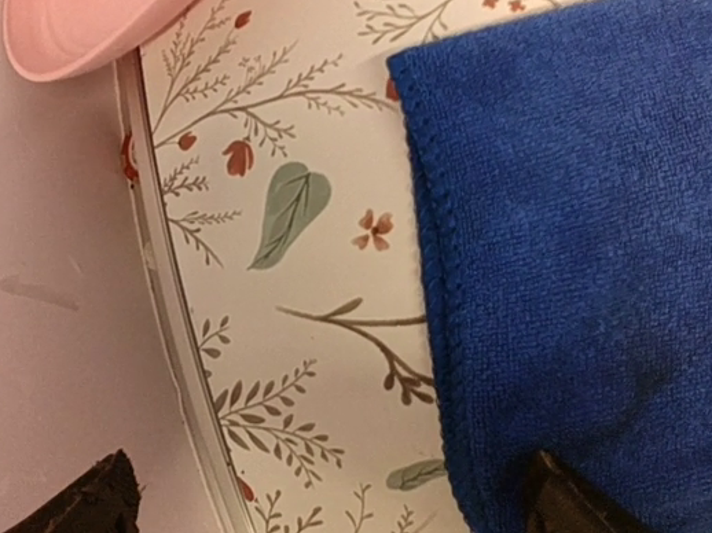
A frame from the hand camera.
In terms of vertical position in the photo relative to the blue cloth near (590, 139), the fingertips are further down.
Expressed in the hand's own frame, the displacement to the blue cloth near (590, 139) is 5.5 cm right, 7.1 cm up and 2.6 cm forward.
